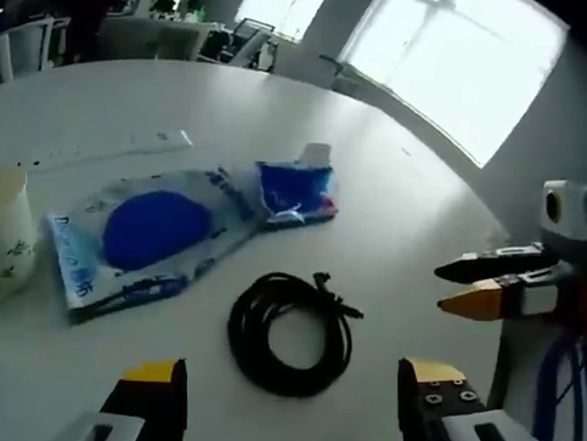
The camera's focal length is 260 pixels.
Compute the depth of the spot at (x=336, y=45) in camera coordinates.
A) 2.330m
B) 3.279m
A)
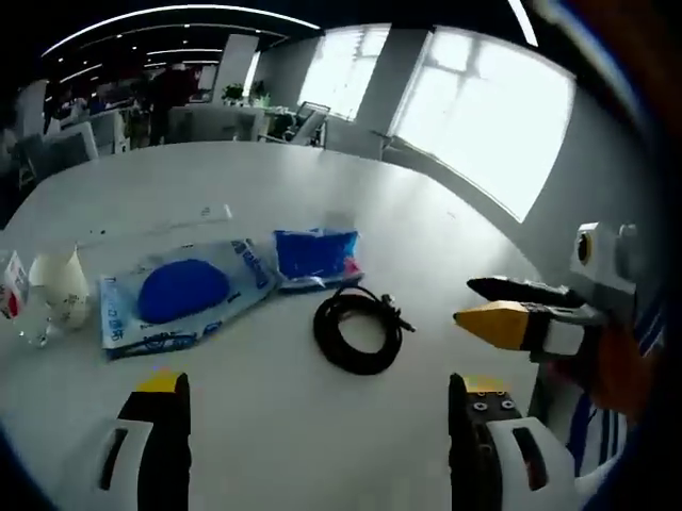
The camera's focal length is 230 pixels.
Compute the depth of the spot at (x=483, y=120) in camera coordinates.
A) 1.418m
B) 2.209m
A)
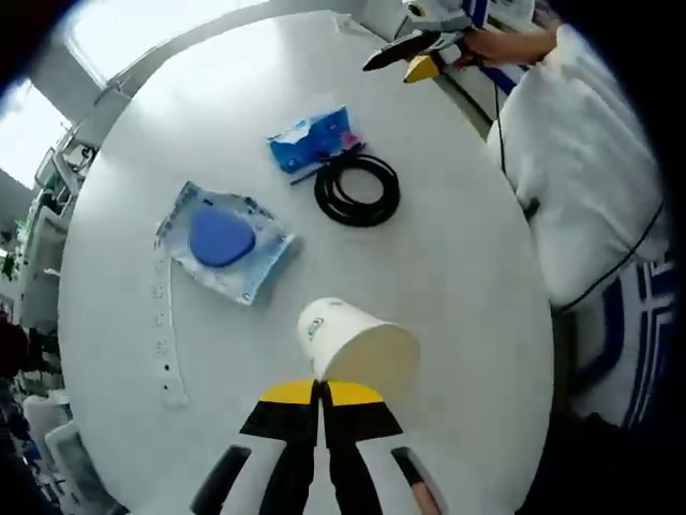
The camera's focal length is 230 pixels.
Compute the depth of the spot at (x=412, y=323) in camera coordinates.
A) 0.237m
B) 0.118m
A)
